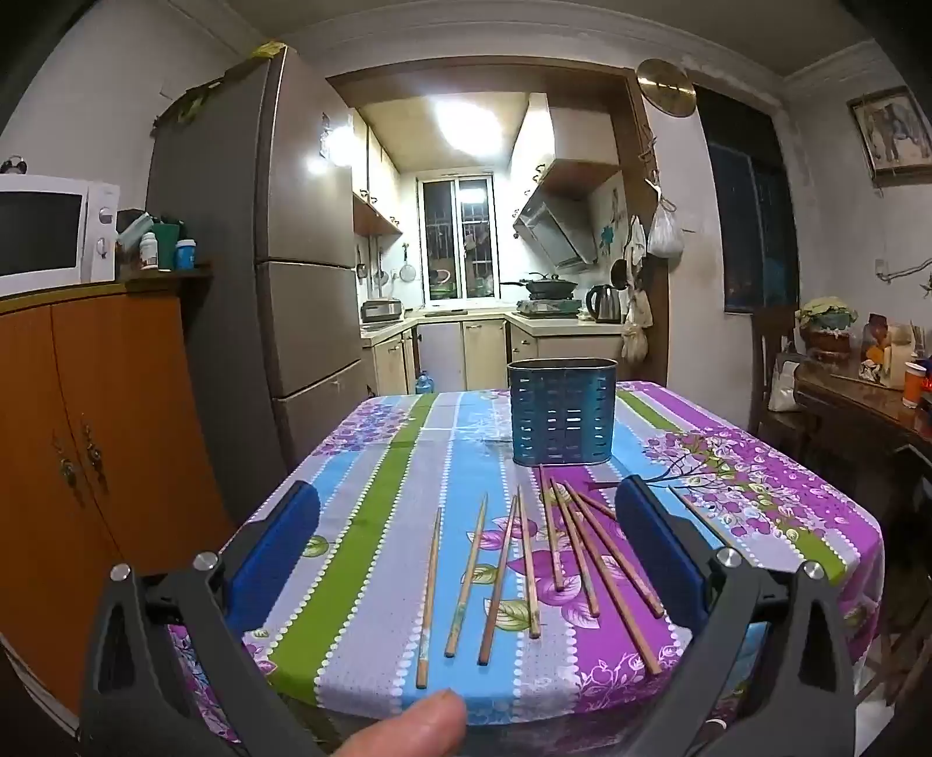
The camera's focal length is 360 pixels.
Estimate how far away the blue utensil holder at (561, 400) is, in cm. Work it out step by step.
Actual size: about 14.7 cm
Edge pixels: (511, 413), (613, 409)
Apparent size = sqrt((613 - 511)^2 + (413 - 409)^2) = 102 px
Depth = focal length * actual size / apparent size = 360 * 14.7 / 102 = 51.9 cm
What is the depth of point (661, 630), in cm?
21.7
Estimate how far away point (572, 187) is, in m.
1.879
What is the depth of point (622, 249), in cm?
173.3
